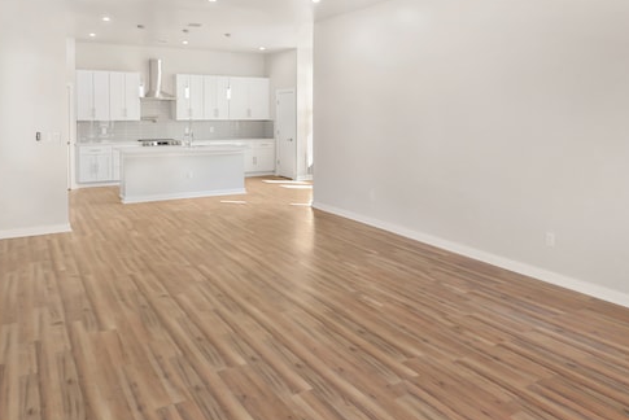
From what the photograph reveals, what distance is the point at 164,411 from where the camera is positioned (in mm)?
2552

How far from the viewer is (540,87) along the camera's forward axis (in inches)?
180

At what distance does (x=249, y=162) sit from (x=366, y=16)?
592cm

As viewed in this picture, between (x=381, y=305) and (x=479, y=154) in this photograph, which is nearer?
(x=381, y=305)

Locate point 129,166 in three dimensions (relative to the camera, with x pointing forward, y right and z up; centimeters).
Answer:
(838, -301, 71)

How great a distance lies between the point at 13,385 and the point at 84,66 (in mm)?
8932

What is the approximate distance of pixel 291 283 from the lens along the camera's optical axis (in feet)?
14.7

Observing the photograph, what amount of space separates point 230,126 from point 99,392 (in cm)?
993

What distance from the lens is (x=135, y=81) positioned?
33.9ft

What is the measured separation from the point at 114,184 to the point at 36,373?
8.01 metres

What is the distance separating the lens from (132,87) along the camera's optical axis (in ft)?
34.0

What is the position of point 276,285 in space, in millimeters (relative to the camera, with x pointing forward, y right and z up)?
(4411, -318, -636)

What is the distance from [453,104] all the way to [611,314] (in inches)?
102

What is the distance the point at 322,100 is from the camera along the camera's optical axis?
7.72 metres

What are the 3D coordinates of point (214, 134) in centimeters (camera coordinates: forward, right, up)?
(1197, -232, 177)

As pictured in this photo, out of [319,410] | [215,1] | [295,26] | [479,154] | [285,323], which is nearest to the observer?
[319,410]

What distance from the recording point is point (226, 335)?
11.3 ft

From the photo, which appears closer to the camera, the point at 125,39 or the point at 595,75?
the point at 595,75

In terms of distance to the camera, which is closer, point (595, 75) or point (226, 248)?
point (595, 75)

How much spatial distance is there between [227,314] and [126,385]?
107 centimetres

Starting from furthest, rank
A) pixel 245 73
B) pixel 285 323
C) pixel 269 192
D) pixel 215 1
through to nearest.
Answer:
pixel 245 73, pixel 269 192, pixel 215 1, pixel 285 323

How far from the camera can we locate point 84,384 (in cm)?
280

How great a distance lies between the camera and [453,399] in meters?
2.68
